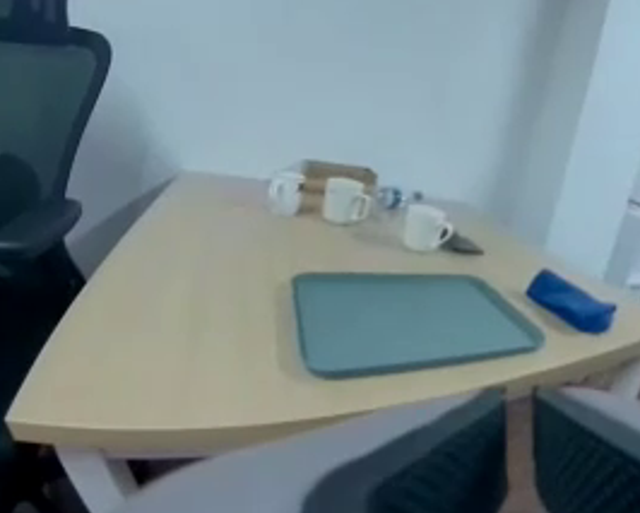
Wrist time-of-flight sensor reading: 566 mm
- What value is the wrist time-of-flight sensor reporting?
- 566 mm
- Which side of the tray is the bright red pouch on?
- The pouch to the right of the tray is blue, not red.
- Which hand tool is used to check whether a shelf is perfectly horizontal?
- A spirit level
- Say how far the tray near (417,319) is from point (499,278). (in inches)
- 11.8 inches
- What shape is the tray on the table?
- The tray is a rectangle with rounded corners.
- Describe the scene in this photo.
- A light wooden table stands near a plain pale wall, with a dark office chair on the left. On the table are an empty teal tray, a blue pouch and three white mugs, with a brown box behind the mugs. Dark gripper fingers show at the bottom of the view.
- Is the camera more than 50 inches away from point (499,278)?
- no
- What's the camera's distance to point (508,34), in inches?
- 45.2 inches
